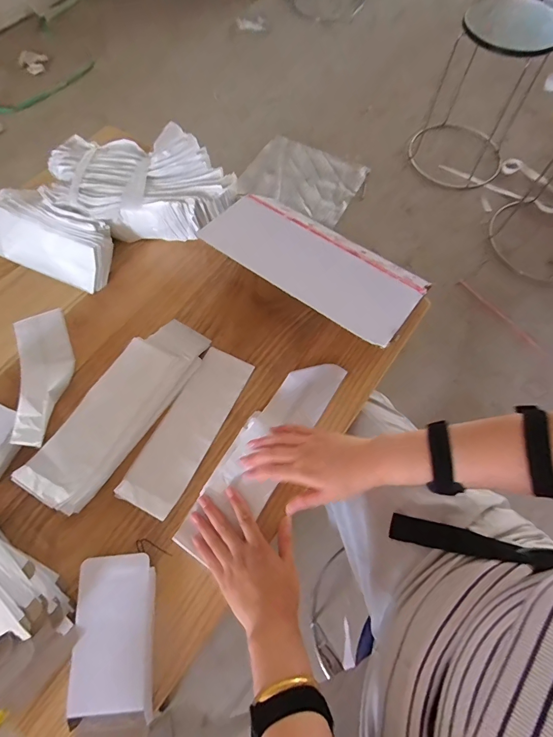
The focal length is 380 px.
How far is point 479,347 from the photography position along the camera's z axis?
3.745 feet

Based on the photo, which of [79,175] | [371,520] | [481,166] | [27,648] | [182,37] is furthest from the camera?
[182,37]

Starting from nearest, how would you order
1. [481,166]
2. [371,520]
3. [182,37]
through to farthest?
[371,520] < [481,166] < [182,37]

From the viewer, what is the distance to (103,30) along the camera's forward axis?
5.877 ft

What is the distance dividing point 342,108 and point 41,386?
1.426 meters

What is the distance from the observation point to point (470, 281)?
118.2 centimetres

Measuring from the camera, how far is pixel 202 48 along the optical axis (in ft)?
5.731

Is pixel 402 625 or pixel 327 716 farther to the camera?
pixel 402 625

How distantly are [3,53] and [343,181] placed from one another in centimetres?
167.2

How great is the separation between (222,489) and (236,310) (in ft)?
0.928

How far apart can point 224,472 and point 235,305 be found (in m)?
0.270

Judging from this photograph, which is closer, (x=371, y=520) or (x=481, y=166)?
(x=371, y=520)

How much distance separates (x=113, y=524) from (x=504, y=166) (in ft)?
5.392

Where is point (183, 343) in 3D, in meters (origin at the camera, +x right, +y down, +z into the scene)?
(-0.146, -0.039, 0.596)

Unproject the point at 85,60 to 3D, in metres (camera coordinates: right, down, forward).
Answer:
(-0.811, -1.309, 1.618)

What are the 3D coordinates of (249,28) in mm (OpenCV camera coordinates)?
(-126, -1572, 1760)

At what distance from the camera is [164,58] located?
1729 millimetres

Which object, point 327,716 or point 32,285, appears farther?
point 32,285

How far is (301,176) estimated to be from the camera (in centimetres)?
143.7

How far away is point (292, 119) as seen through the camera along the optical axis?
154.3 cm

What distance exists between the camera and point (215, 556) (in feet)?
1.571

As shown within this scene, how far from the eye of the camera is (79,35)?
1.777 meters

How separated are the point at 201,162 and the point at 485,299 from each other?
0.927 m
